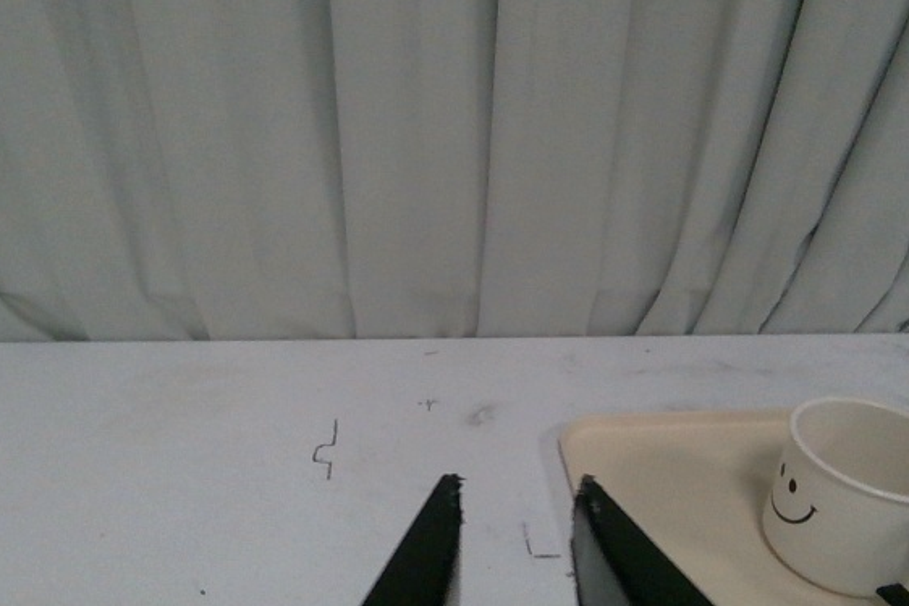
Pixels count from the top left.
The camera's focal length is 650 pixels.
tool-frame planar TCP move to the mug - 20 cm right, 16 cm down
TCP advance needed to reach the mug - 17 cm
